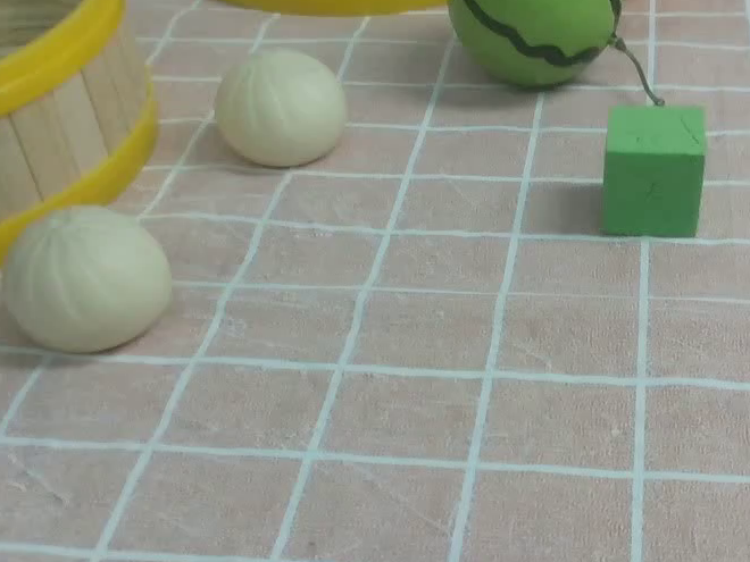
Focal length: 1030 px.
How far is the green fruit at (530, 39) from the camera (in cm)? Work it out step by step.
Actual size ≈ 6.6 cm
Edge pixels: (459, 39), (610, 39)
Size in the image = 610 - 459 = 151 px
Depth = focal length × actual size / size in the image = 1030 × 6.6 / 151 = 45.0 cm
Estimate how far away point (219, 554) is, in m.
0.282
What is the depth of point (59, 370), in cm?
34.1
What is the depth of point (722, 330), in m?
0.343
